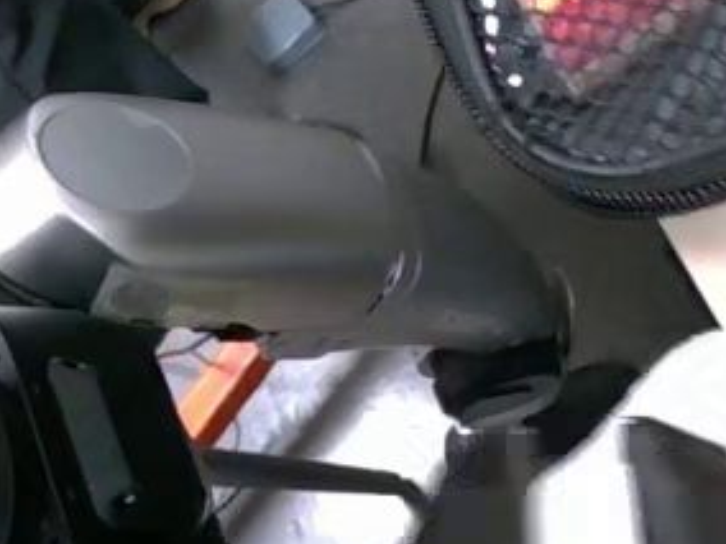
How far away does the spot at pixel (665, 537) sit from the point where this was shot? 75 mm
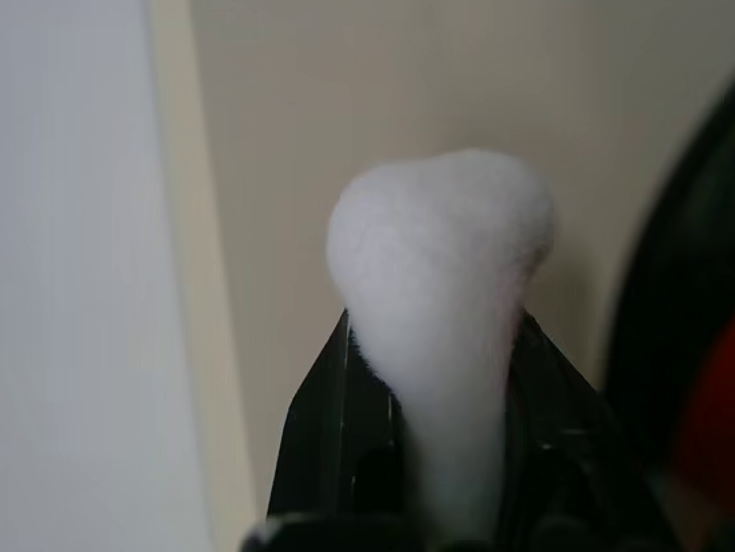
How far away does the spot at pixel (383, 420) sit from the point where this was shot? 59 mm
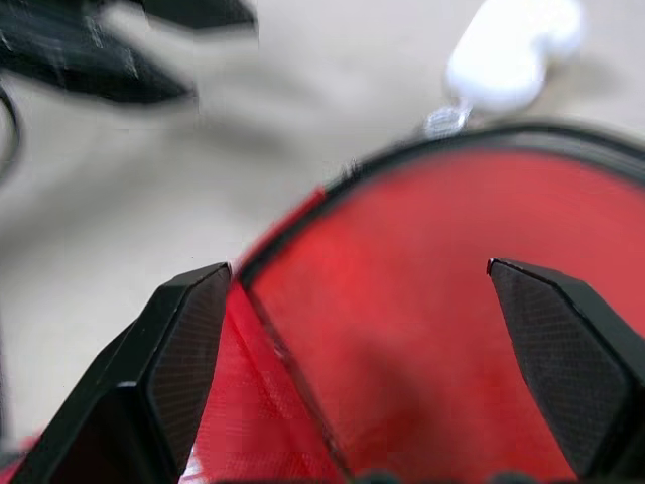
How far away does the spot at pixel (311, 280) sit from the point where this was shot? 187 mm
